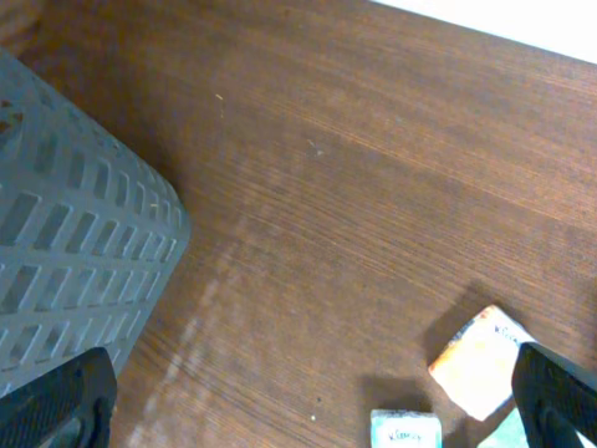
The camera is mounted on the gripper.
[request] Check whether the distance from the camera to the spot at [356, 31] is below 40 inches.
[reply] Yes.
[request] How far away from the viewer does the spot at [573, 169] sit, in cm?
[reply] It's 34 centimetres away.
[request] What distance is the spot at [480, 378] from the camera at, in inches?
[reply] 12 inches.
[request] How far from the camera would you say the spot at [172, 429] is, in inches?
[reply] Around 15 inches.
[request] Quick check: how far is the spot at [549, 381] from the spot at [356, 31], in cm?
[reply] It comes to 41 centimetres.
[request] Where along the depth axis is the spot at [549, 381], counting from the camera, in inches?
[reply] About 3 inches.
